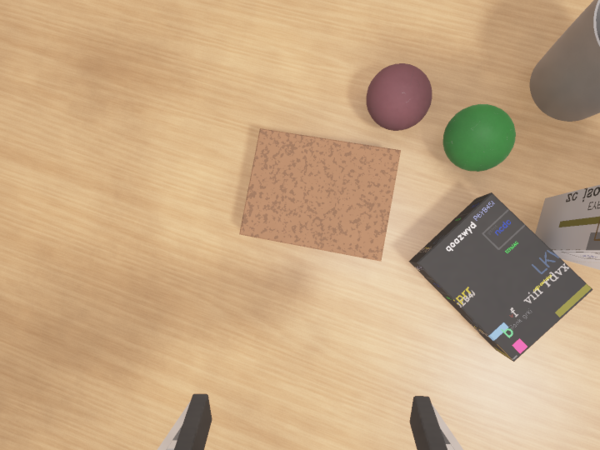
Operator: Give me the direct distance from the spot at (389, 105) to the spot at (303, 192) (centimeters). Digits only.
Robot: 7.2
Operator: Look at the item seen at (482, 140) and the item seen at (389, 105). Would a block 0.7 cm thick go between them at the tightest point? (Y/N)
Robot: Y
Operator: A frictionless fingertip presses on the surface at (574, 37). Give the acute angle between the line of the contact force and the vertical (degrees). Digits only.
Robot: 87
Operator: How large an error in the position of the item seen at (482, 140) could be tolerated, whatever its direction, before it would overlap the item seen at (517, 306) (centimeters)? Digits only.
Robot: 1.5
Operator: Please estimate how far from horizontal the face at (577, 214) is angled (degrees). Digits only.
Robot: 90
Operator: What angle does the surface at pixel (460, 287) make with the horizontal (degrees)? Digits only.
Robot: 0
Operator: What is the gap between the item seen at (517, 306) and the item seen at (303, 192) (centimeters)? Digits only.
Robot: 2.0
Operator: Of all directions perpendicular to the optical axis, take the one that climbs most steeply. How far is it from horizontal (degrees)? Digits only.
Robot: 7
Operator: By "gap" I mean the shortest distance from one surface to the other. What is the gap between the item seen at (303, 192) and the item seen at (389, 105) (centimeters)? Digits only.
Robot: 1.4
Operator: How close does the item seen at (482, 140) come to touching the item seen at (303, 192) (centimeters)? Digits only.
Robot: 2.7
